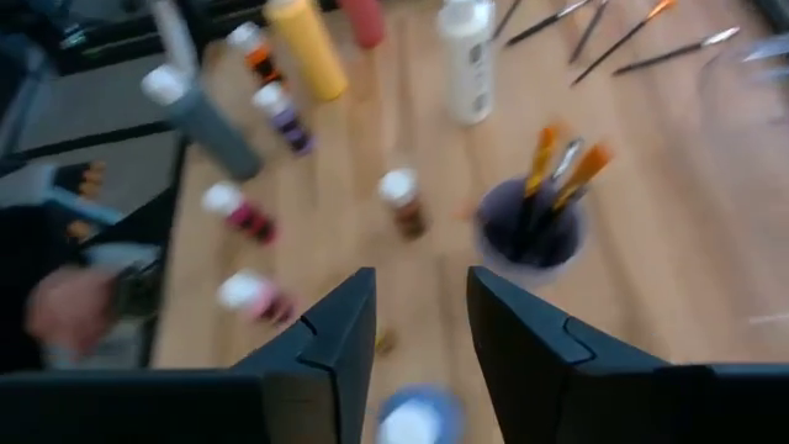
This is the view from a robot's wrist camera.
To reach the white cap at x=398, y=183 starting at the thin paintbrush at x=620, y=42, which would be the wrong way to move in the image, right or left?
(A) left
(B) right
(B) right
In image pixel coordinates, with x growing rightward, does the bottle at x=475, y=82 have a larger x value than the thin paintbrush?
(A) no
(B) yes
(A) no
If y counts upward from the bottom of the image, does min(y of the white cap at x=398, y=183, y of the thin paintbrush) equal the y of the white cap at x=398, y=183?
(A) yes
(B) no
(A) yes
